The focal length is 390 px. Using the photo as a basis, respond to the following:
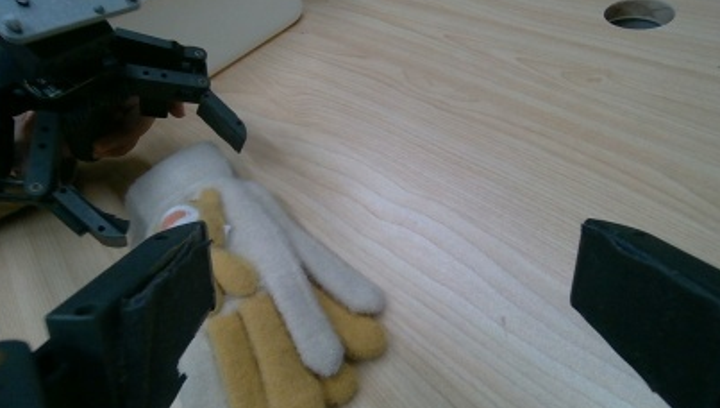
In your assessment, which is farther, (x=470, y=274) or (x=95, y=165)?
(x=95, y=165)

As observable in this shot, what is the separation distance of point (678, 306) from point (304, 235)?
0.187 metres

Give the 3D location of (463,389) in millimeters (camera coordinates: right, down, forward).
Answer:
(47, 84, 176)

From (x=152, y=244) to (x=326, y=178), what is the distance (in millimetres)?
200

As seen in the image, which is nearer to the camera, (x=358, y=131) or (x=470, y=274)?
(x=470, y=274)

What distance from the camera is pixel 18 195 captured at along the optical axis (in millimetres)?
203

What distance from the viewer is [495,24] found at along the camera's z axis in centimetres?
35.6

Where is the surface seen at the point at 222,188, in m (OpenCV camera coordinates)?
(-0.082, -0.009, 0.232)

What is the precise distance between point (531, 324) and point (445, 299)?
0.042 meters

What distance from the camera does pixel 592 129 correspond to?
10.14 inches

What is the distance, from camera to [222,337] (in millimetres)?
179

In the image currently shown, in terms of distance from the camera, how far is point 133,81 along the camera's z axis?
0.235m

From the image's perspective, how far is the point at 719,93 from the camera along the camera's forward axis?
255 mm

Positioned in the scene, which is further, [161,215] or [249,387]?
[161,215]

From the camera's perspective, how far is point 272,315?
0.184 meters

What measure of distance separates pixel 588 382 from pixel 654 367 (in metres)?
0.117

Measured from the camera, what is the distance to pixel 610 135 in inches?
9.91

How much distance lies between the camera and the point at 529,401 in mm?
168

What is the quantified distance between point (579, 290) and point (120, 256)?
283 mm

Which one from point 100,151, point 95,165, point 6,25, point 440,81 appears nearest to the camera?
point 6,25

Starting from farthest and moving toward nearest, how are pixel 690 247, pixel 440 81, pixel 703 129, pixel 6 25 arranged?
pixel 440 81, pixel 703 129, pixel 690 247, pixel 6 25

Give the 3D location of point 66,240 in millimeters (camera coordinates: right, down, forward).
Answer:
(-222, 28, 290)

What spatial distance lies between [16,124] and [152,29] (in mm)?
157
